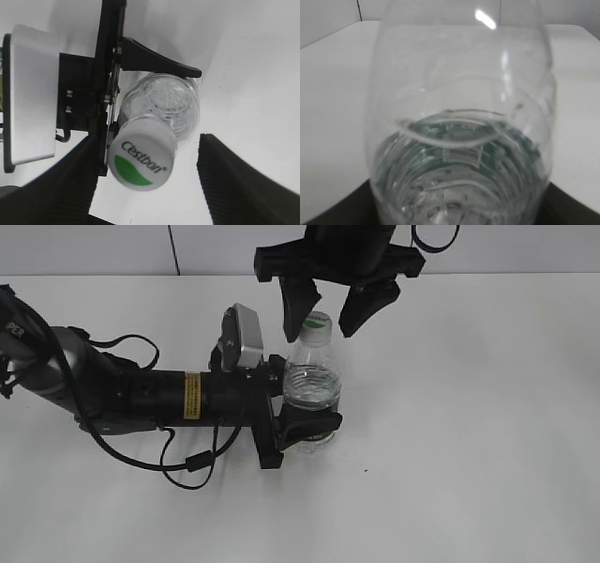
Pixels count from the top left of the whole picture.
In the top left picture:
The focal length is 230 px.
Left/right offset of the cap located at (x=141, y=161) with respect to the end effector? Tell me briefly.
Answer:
It's 0.3cm to the left.
